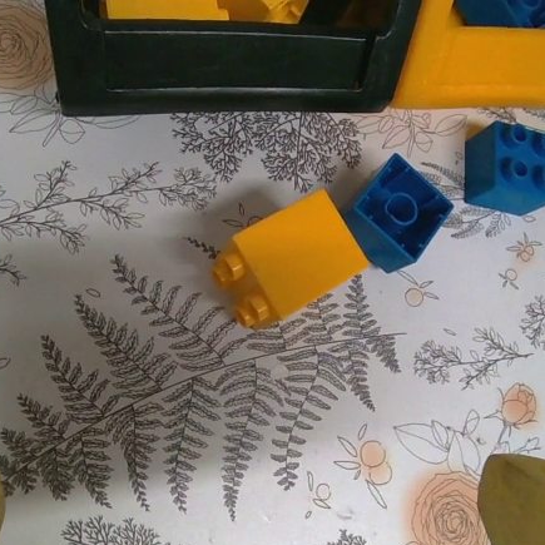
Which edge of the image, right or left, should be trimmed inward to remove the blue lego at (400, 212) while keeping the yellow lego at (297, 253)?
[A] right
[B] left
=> [A] right
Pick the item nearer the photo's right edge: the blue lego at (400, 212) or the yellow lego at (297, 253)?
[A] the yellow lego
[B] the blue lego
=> [B] the blue lego
